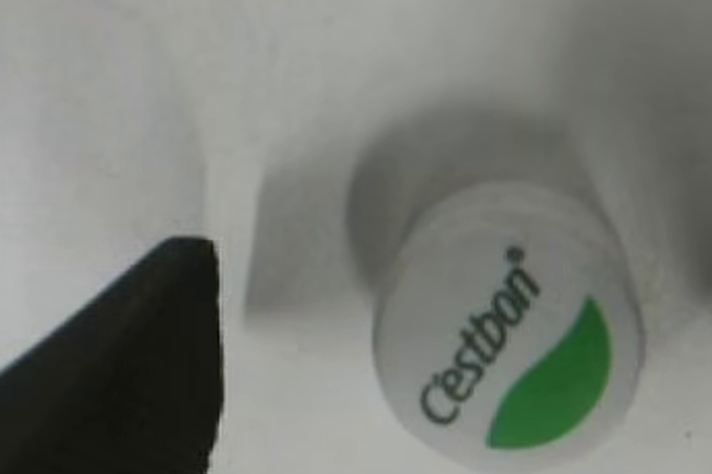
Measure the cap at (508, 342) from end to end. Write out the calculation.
True size ≈ 3.1 cm
Endpoints: (458, 192), (548, 461)
Size in pixels = √((548 - 458)² + (461 - 192)²) = 284 px
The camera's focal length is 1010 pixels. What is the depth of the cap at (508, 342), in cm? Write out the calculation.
Distance = focal length × true size / size in pixels = 1010 × 3.1 / 284 = 11.0 cm
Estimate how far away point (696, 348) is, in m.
0.12
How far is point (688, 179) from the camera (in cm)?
11.9
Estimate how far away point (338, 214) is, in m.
0.12
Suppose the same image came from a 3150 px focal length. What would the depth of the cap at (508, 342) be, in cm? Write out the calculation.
Distance = focal length × true size / size in pixels = 3150 × 3.1 / 284 = 34.4 cm
